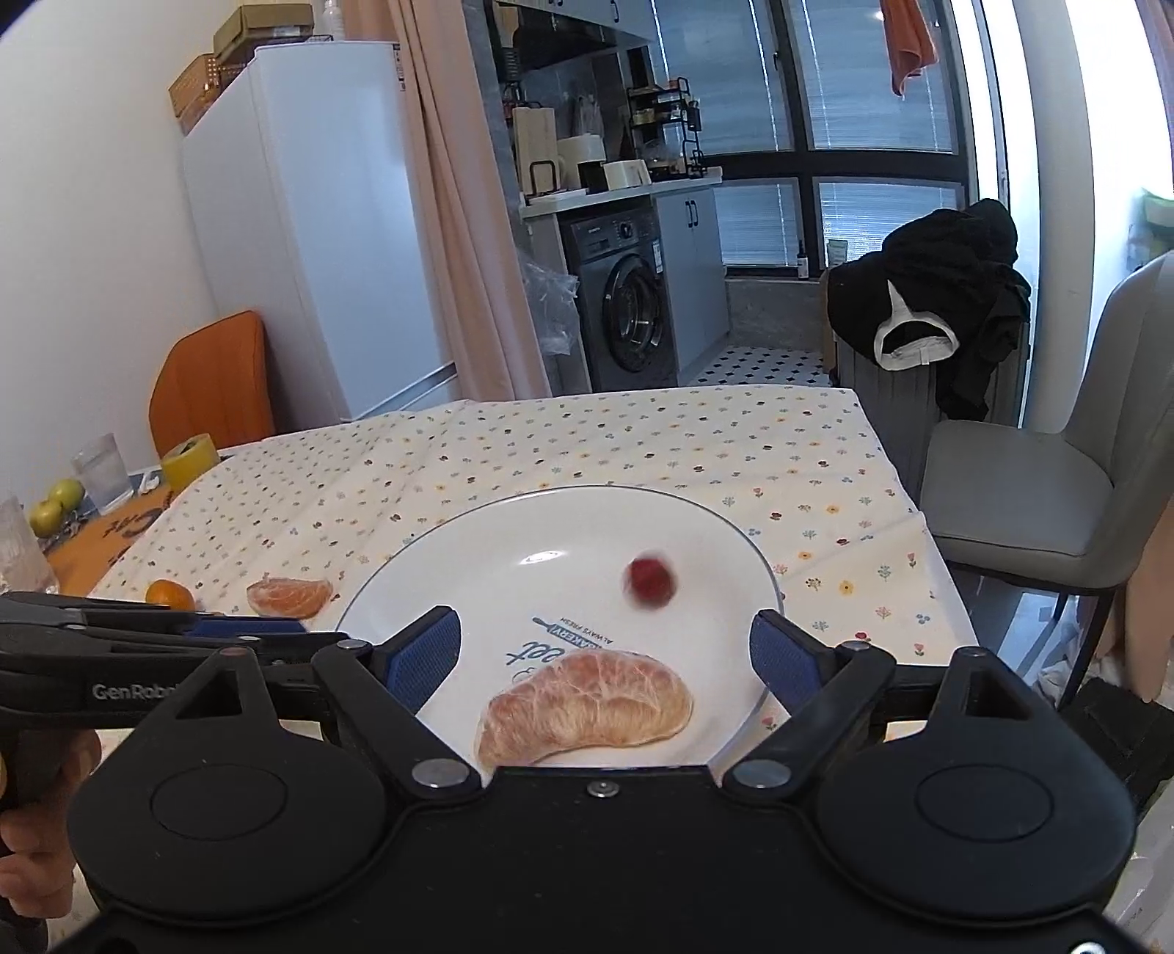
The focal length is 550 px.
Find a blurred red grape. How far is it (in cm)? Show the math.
Location: (650, 580)
Edge pixels: (637, 558), (663, 607)
Apparent span = √((663 − 637)² + (607 − 558)²) = 55 px
Physical span ≈ 2.9 cm
Distance = focal length × physical span ÷ apparent span = 550 × 2.9 ÷ 55 = 29.0 cm
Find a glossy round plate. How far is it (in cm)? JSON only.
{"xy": [439, 558], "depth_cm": 29.3}
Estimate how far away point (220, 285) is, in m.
1.08
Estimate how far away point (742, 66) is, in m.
2.06
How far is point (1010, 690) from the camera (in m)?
0.07
